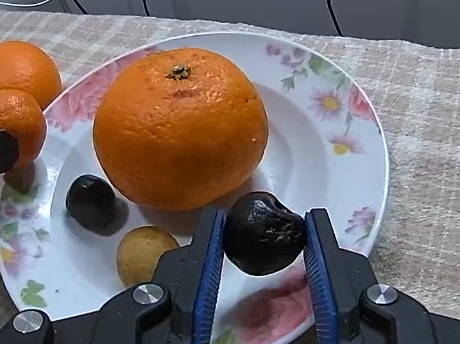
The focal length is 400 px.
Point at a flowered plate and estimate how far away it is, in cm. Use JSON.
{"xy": [326, 155], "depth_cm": 16.7}
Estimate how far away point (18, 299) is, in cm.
12.0
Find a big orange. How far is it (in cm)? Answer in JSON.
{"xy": [179, 127], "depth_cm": 14.0}
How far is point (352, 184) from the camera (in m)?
0.148
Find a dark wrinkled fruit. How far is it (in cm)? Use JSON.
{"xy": [265, 236], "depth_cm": 11.2}
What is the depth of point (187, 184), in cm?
14.4
